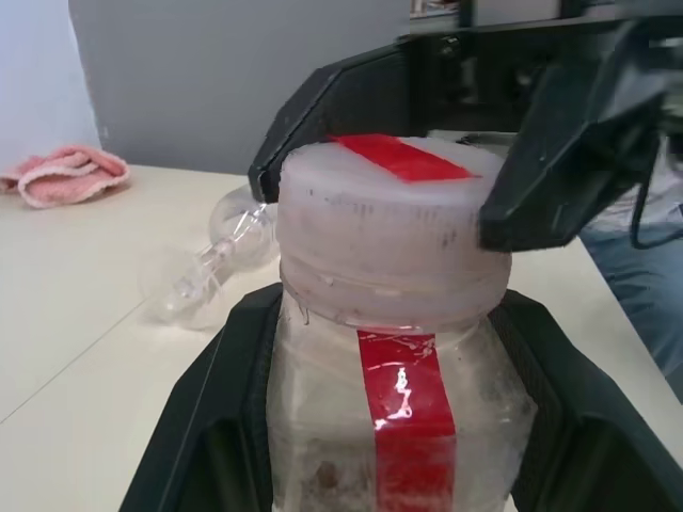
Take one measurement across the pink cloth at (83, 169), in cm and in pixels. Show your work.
Real size: about 13.2 cm
Endpoints: (17, 190), (120, 159)
Size in pixels = sqrt((120 - 17)^2 + (190 - 159)^2) = 108 px
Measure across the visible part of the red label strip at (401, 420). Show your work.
Real size: about 1.1 cm
Endpoints: (373, 424), (452, 415)
Size in pixels = sqrt((452 - 373)^2 + (424 - 415)^2) = 80 px
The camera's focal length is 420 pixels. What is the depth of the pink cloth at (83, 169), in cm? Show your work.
Distance from the camera = focal length * real size / size in pixels = 420 * 13.2 / 108 = 51.3 cm
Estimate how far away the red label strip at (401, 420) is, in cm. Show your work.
Distance from the camera = focal length * real size / size in pixels = 420 * 1.1 / 80 = 5.8 cm
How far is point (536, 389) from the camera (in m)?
0.062
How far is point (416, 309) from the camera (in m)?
0.063
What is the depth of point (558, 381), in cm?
6.0
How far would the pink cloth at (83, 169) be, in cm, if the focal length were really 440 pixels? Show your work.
Distance from the camera = focal length * real size / size in pixels = 440 * 13.2 / 108 = 53.8 cm
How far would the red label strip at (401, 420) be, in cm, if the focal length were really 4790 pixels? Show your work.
Distance from the camera = focal length * real size / size in pixels = 4790 * 1.1 / 80 = 65.9 cm
